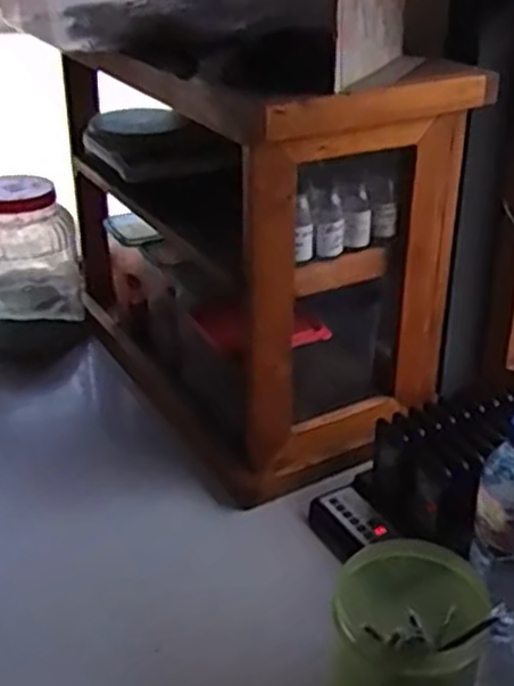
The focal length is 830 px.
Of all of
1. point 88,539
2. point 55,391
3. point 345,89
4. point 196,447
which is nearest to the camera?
point 345,89

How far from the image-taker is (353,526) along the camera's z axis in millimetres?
906

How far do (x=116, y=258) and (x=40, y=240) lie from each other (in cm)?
13.8

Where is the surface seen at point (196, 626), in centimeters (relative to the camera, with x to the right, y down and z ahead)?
(-5.6, 26.4, 80.5)

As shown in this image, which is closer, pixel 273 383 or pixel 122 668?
pixel 122 668

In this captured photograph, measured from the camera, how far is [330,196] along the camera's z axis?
0.876 m

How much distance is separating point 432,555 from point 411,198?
1.252ft

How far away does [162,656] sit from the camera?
0.777 m

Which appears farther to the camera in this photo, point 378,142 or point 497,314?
point 497,314

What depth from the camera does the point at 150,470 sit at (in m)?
1.033

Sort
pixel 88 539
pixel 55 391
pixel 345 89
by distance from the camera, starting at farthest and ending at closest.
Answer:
pixel 55 391 → pixel 88 539 → pixel 345 89

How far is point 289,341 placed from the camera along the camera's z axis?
0.912 meters

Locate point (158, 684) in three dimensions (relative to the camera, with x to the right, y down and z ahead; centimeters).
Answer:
(-8.5, 29.8, 75.8)

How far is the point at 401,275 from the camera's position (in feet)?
3.097

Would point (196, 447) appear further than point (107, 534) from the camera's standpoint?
Yes

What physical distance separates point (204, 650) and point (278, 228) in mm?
398

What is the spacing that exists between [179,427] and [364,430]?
0.294 meters

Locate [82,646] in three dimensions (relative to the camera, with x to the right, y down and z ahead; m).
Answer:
(-0.158, 0.277, 0.798)

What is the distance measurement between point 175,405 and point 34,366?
21.1 centimetres

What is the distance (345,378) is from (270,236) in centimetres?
29.8

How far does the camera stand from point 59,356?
1.232m

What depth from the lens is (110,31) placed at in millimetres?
1015

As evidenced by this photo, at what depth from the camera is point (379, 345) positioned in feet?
3.397
